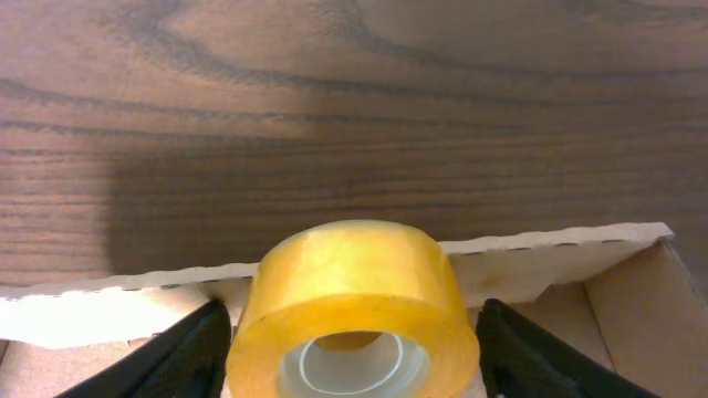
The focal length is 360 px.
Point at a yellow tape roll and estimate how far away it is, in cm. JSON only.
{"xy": [355, 286], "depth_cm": 5.9}
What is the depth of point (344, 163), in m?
0.156
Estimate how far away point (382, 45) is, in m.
0.155
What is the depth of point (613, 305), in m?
0.134
